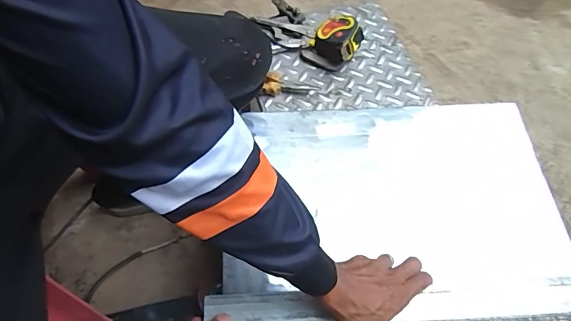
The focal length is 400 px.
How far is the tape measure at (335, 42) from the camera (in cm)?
71.4
